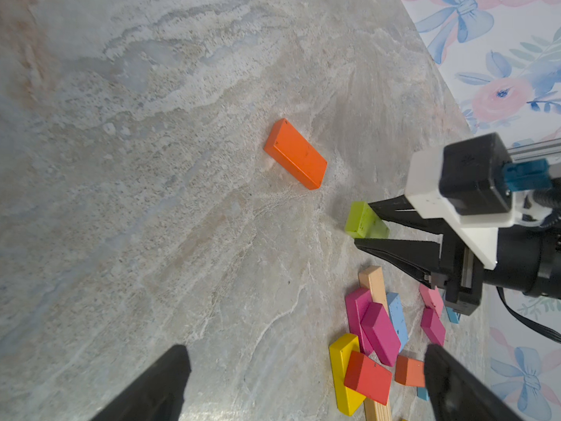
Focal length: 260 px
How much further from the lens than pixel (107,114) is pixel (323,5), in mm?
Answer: 133
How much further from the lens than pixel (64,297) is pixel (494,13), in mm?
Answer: 297
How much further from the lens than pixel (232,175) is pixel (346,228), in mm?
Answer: 40
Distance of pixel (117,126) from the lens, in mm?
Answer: 162
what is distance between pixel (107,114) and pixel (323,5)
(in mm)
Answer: 261
